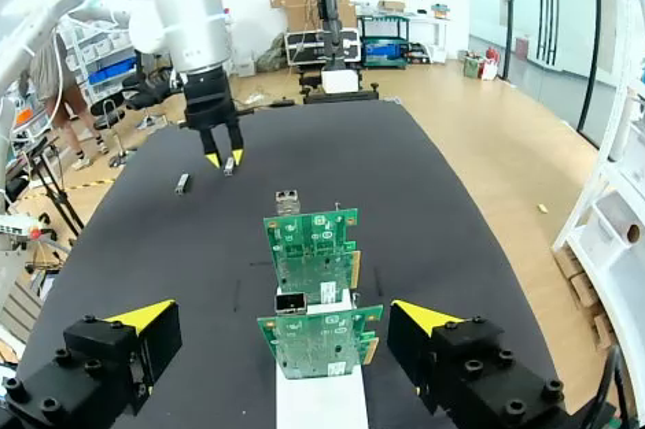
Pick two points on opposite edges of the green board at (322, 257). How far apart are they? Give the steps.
True size ~ 6.0 cm
Opposite edges: (275, 263), (352, 254)
Size in the image = sqrt((352 - 275)**2 + (263 - 254)**2) = 78 px
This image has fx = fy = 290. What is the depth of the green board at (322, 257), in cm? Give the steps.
Depth = focal length * true size / size in the image = 290 * 6.0 / 78 = 22.3 cm
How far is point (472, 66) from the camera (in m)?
2.923
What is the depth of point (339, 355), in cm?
17.8
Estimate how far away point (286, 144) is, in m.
0.569
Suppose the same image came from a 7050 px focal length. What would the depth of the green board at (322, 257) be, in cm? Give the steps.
Depth = focal length * true size / size in the image = 7050 * 6.0 / 78 = 542.3 cm
